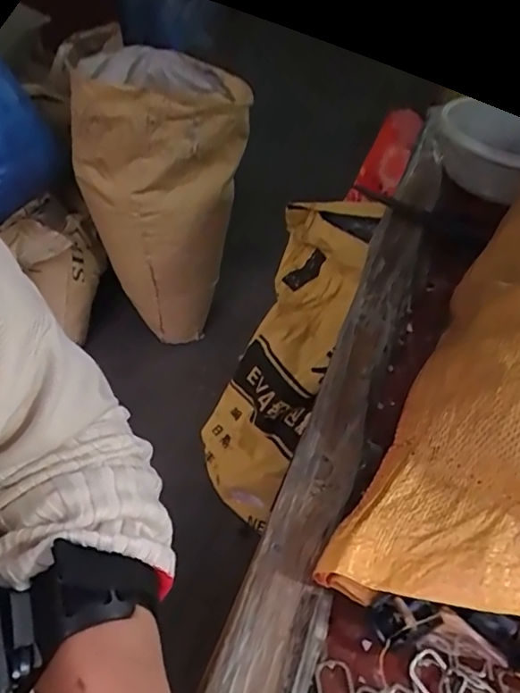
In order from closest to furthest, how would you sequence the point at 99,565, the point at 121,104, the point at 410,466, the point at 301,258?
1. the point at 99,565
2. the point at 410,466
3. the point at 301,258
4. the point at 121,104

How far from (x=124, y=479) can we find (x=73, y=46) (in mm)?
1946

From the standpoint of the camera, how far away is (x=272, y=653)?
0.887 ft

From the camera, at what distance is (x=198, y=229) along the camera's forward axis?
1429 mm

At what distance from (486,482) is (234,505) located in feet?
2.756

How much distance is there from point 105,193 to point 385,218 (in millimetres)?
885

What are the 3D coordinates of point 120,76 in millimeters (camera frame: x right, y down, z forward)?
(-344, -665, 1327)

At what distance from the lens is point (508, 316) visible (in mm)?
323

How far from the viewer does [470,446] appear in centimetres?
29.2

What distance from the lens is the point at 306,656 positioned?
10.80 inches

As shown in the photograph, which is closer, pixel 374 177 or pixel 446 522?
pixel 446 522

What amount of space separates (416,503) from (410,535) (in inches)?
0.71

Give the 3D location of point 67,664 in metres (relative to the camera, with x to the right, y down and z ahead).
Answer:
(-0.075, 0.125, 0.211)

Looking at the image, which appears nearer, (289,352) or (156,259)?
(289,352)

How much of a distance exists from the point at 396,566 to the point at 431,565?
0.056 feet

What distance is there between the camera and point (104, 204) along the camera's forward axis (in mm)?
1305

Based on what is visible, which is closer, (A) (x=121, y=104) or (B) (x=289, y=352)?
(B) (x=289, y=352)

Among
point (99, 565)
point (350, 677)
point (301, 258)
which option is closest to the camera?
point (99, 565)

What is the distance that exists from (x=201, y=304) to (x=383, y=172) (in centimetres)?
62.7

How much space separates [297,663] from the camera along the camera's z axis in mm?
267

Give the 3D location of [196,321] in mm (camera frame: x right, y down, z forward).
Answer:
(-178, -71, 1503)

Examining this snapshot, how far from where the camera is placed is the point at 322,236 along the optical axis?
94.5 centimetres

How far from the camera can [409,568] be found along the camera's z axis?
0.900ft
